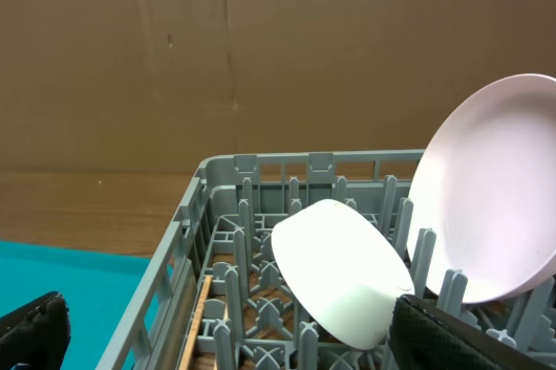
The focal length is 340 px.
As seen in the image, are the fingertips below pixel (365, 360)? No.
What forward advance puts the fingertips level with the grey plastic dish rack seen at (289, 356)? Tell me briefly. 4.6 in along the approach axis.
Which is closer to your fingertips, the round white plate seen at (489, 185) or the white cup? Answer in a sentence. The white cup — that one's closer.
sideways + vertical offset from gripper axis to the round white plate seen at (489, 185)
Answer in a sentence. The gripper should go 8.5 in right and 1.7 in down.
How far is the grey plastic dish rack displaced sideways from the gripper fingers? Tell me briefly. For the grey plastic dish rack: 1.8 in right.
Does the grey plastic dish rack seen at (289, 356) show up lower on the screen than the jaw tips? Yes.
